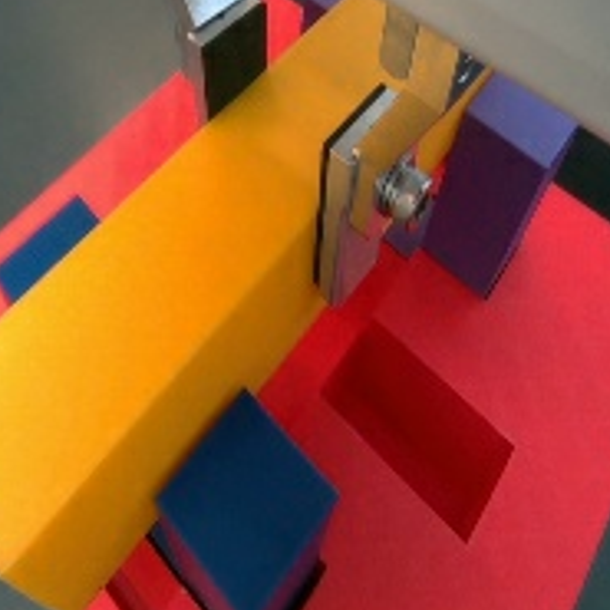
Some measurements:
In terms of distance to the camera, between pixel (291, 288) and pixel (173, 370) the larger belongs to pixel (291, 288).
Along the camera's viewing axis, pixel (268, 532) is 11.1 centimetres out.
Looking through the camera, pixel (272, 403) is about 19.3 centimetres away.
The camera sees pixel (459, 591) at a depth of 16.2 centimetres.
From the camera's viewpoint, the farther of pixel (258, 215) and pixel (93, 103) is pixel (93, 103).
